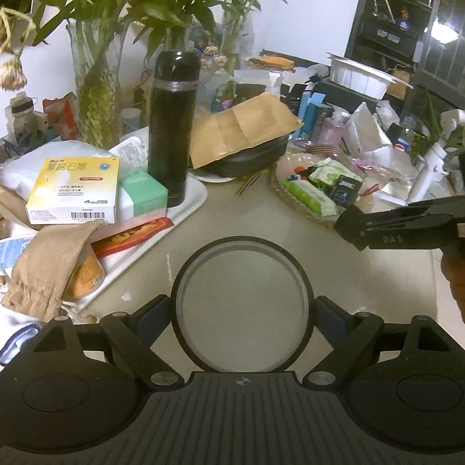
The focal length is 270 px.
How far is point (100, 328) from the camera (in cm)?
8.6
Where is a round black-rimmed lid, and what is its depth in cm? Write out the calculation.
Pixel: (241, 296)
Edges: (171, 304), (311, 304)
Apparent size = 311 - 171 = 140 px
Physical size ~ 7.5 cm
Depth = focal length * physical size / apparent size = 270 * 7.5 / 140 = 14.5 cm
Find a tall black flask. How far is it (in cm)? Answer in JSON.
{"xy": [174, 96], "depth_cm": 30.4}
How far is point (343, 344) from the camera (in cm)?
7.6
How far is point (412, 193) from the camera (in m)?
0.525
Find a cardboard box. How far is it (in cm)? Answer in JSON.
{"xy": [74, 189], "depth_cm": 26.1}
